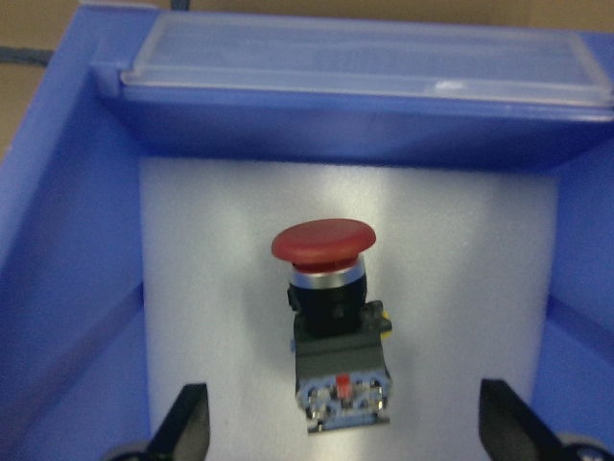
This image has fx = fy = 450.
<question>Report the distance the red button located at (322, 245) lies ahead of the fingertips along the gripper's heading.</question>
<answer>0.8 cm</answer>
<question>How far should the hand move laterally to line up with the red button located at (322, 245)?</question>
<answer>left 0.7 cm</answer>
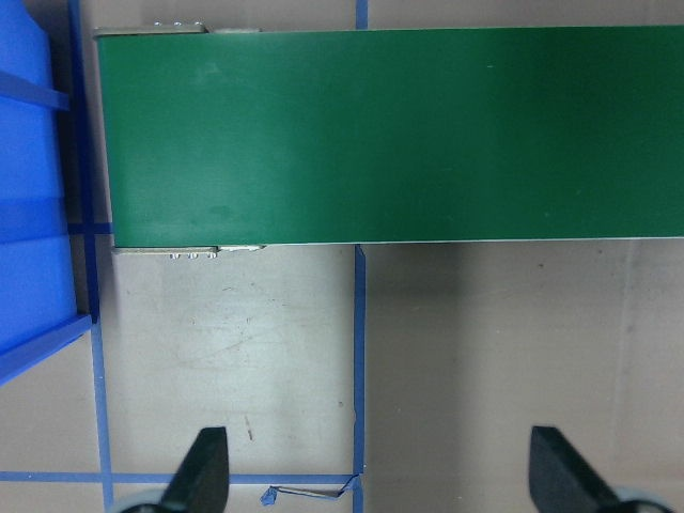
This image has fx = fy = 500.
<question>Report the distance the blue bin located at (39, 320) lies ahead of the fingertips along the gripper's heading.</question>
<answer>22.2 cm</answer>
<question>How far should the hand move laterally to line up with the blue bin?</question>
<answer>left 25.2 cm</answer>
